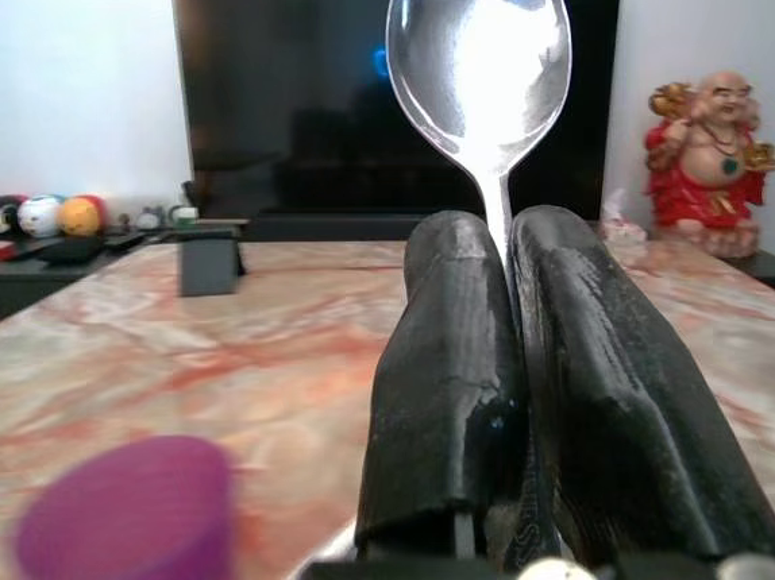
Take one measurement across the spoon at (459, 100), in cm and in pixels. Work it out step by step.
Actual span ~ 3.6 cm
Endpoints: (398, 100), (565, 100)
Span in the image = 565 - 398 = 167 px
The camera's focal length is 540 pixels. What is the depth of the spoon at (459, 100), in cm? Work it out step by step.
Distance = focal length * actual span / span in the image = 540 * 3.6 / 167 = 11.6 cm
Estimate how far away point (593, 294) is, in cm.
6.8
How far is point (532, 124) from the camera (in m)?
0.12
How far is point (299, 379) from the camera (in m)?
0.46
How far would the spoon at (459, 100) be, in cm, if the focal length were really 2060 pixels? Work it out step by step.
Distance = focal length * actual span / span in the image = 2060 * 3.6 / 167 = 44.4 cm
